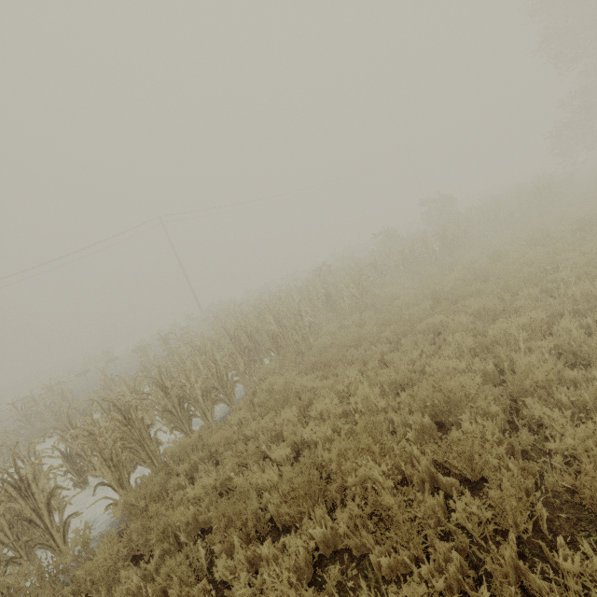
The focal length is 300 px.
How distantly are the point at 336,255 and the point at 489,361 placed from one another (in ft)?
107

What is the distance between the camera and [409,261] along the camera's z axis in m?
15.3

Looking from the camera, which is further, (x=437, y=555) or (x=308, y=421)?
(x=308, y=421)

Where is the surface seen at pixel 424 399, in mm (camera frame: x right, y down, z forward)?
(2023, 1620, 4777)

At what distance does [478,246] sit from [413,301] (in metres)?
7.15

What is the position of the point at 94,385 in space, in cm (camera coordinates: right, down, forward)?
(-1265, 541, 1853)

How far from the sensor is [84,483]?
7.21 metres

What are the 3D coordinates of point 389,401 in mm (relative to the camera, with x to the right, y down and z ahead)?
(1601, 1814, 5254)

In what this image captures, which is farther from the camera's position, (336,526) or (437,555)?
(336,526)

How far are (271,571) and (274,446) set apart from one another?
2284 mm

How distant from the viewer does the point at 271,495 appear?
13.3 ft

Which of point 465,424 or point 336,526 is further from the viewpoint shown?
point 465,424

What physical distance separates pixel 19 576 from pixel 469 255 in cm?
1444

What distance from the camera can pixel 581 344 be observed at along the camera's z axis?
4.70 metres

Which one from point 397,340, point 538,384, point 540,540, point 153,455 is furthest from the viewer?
point 397,340

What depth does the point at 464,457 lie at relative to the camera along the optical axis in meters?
3.41

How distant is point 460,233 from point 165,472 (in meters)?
16.1

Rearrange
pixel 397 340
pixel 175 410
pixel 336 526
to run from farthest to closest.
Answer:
pixel 397 340 → pixel 175 410 → pixel 336 526

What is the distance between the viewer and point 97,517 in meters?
5.99

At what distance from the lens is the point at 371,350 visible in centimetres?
770

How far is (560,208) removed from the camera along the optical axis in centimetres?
1565

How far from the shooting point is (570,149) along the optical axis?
23.2 m

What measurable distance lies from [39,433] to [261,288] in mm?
21125
